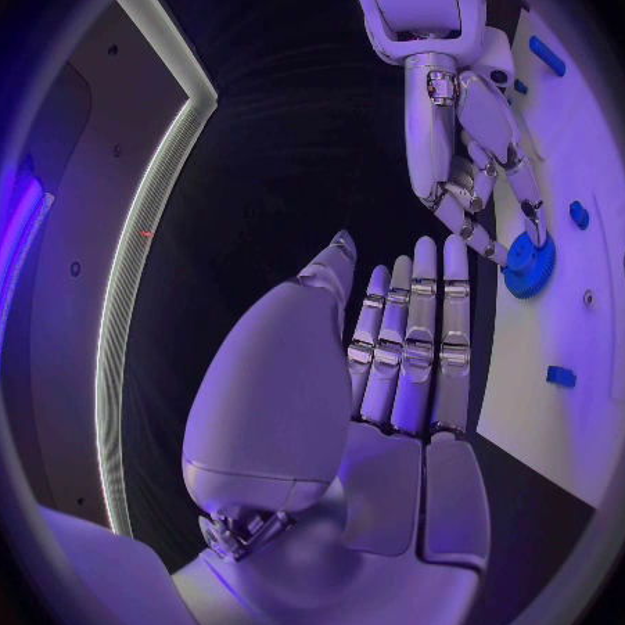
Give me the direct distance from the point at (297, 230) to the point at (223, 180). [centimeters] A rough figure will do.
53

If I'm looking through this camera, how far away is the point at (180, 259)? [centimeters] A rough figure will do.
83

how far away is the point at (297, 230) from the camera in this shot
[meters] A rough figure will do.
0.65

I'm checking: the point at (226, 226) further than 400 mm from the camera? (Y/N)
Y

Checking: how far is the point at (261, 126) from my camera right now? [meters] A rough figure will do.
0.81

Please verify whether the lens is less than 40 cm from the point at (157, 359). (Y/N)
N

